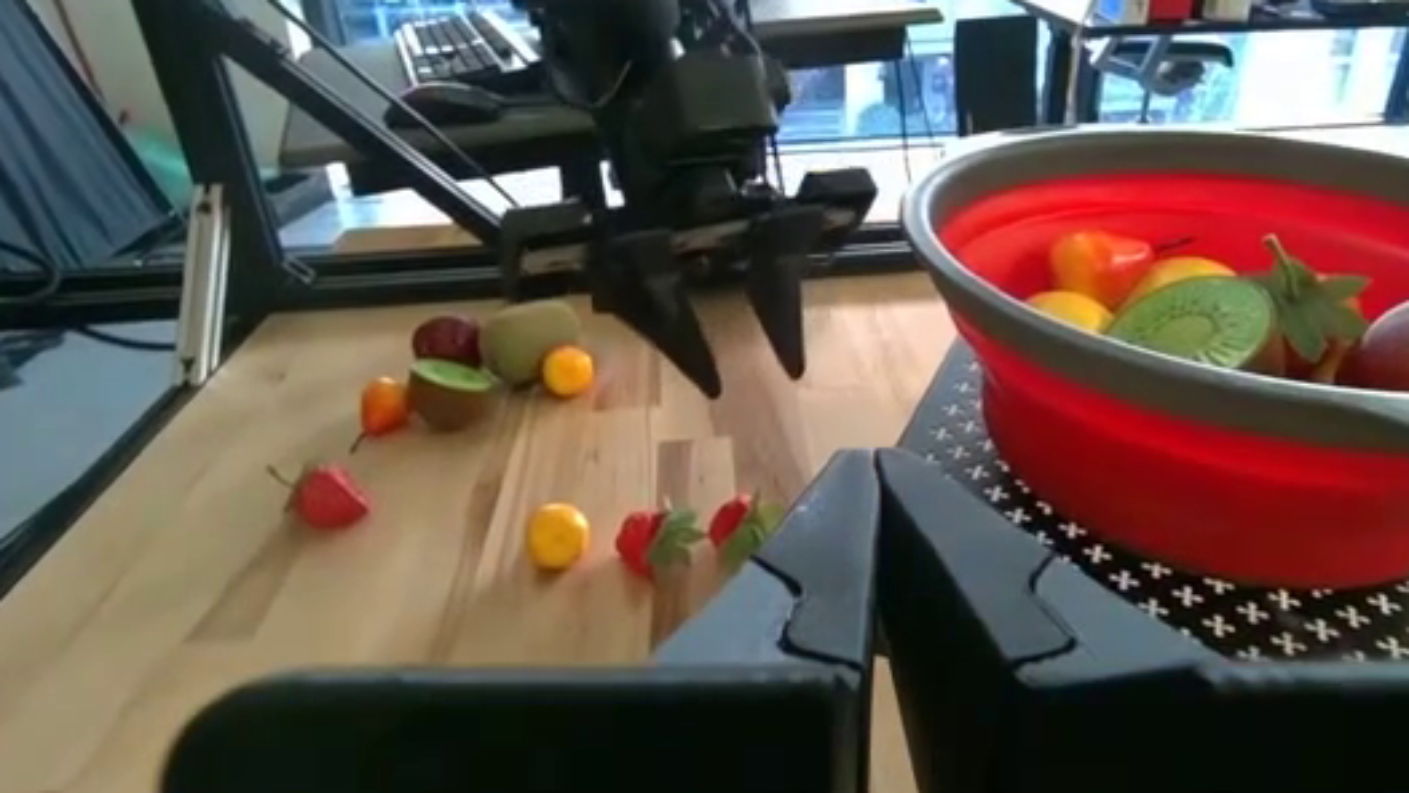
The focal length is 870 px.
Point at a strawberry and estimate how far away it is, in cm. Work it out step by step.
Pixel: (657, 531)
Endpoints: (620, 556), (694, 519)
Size in the image = √((694 - 620)² + (556 - 519)²) = 83 px
Real size ≈ 4.0 cm
Depth = focal length · real size / size in the image = 870 · 4.0 / 83 = 41.9 cm
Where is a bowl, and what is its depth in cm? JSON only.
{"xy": [1276, 480], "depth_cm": 18.6}
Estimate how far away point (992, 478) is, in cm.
27.4
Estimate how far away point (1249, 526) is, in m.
0.203
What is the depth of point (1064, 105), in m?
2.663
